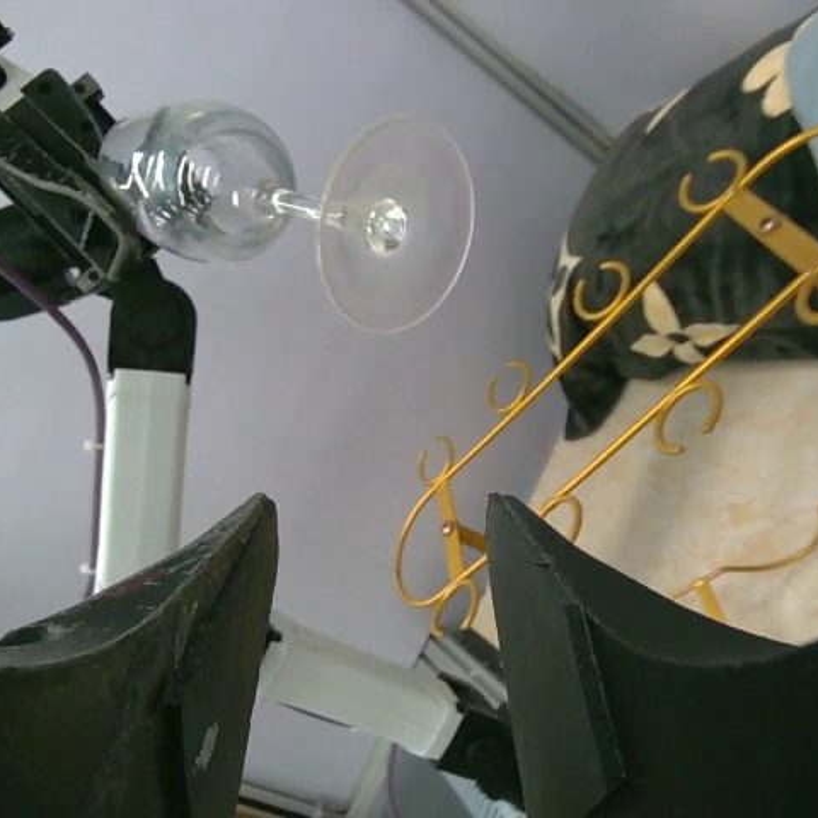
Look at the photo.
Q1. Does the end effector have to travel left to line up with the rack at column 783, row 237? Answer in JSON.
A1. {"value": false}

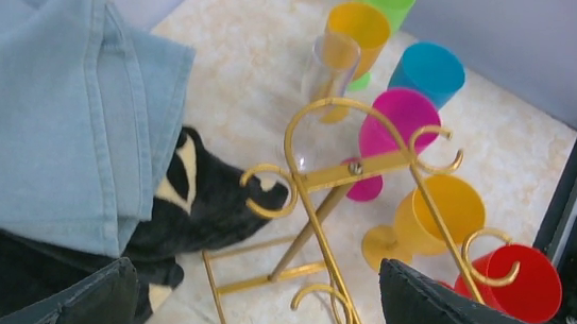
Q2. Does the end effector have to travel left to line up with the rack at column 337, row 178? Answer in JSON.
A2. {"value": false}

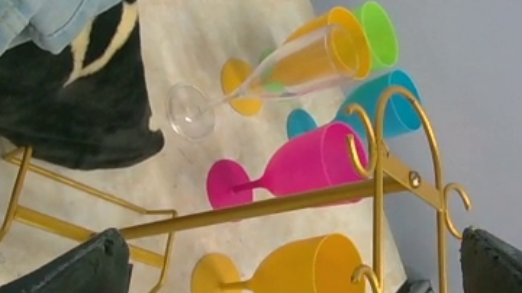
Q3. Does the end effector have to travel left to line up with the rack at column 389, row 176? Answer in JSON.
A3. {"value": false}

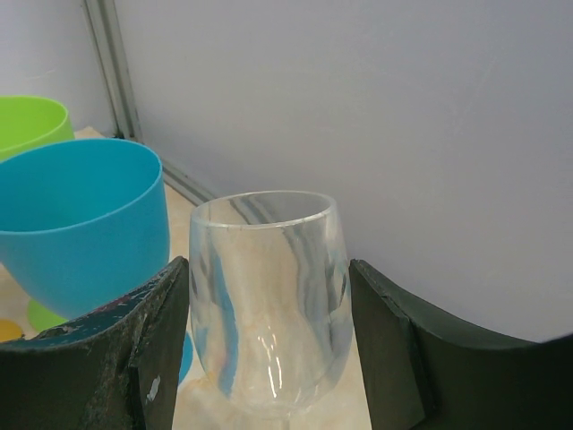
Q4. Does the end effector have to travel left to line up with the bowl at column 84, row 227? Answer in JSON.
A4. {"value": true}

